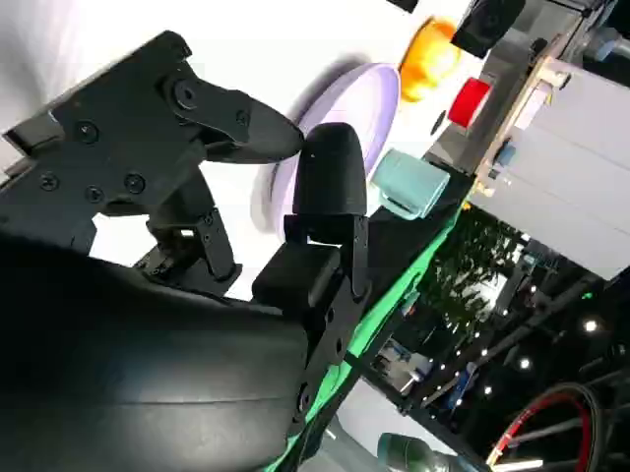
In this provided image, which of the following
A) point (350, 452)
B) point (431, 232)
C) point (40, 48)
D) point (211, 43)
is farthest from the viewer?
point (350, 452)

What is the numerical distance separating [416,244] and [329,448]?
1.06m

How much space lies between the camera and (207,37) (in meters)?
0.22

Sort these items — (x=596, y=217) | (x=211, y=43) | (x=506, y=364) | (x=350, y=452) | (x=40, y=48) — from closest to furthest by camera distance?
(x=40, y=48) → (x=211, y=43) → (x=350, y=452) → (x=596, y=217) → (x=506, y=364)

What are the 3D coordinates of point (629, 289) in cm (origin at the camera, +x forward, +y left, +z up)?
(406.9, -334.9, -53.5)

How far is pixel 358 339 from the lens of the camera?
1.02 meters

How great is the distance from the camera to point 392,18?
0.35 m

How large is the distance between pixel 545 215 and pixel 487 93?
198.3 cm

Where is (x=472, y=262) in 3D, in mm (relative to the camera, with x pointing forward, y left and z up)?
(4083, -1672, -239)

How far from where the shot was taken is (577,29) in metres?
1.85

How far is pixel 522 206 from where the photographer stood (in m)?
2.46

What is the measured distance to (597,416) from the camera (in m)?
3.81

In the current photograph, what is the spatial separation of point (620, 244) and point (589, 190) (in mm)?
405

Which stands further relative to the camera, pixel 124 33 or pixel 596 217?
pixel 596 217

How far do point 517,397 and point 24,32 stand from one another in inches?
241.79

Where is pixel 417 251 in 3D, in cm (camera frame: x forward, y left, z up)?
(108.4, -28.8, -3.3)

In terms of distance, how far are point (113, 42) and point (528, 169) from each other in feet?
8.21

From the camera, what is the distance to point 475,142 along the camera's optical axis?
84.39 inches

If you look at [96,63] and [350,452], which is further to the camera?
[350,452]

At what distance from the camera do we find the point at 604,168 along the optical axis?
2015 millimetres

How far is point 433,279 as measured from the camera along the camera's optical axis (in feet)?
14.13

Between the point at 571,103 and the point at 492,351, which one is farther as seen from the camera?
the point at 492,351

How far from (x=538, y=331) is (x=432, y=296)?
1710 millimetres
